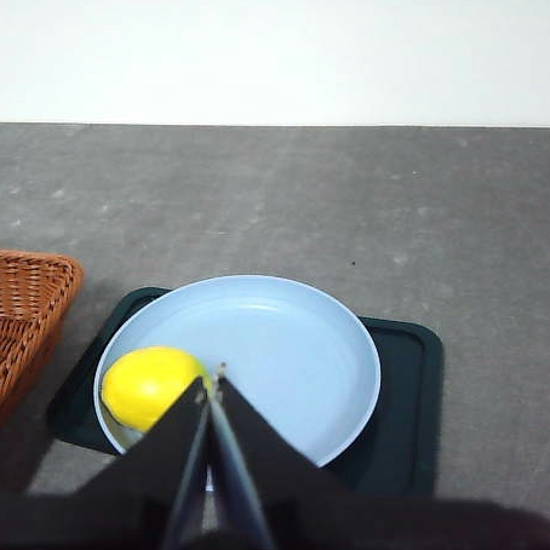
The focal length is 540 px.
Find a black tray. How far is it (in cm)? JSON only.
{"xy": [389, 462], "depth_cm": 34.0}
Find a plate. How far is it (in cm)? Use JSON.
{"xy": [298, 353], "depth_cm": 41.1}
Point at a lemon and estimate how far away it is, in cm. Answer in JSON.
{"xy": [147, 378], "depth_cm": 34.8}
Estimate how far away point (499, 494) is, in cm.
32.1
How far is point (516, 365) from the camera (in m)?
0.390
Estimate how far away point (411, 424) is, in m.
0.358
